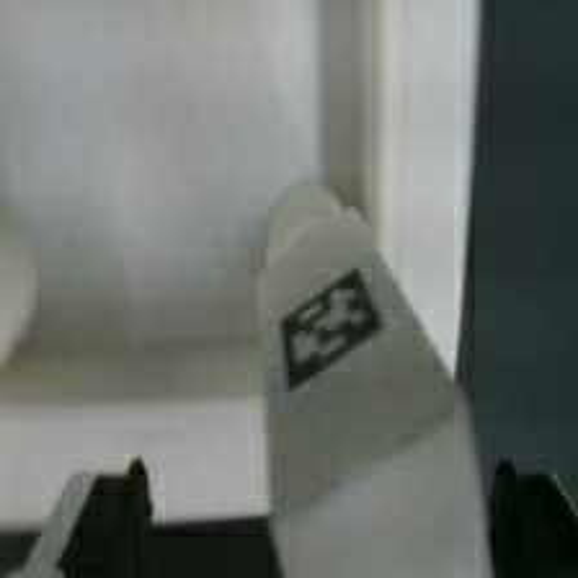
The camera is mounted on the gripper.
Q1. Taking the point at x=267, y=298 as the reference, how far behind it is the point at x=408, y=269 in depth? I need it in centimetres. Just the number.
A1. 2.3

Q2. Range to the leg at pixel x=349, y=362? I need it in centimetres. Just the number.
A2. 7.5

Q3. Is the point at x=220, y=81 further back in the scene than the point at x=321, y=550?
A3. yes

Q4. Tell me how far into the scene the point at x=408, y=501 sits, measured from the camera. I need it in centimetres. Just the number.
A4. 6.0

Q5. Depth to the point at x=543, y=460, please. I need it in centimetres. Just the number.
A5. 18.5

Q6. How far does the camera sit from the point at x=138, y=145? I need it in centimetres. Just the number.
A6. 14.1

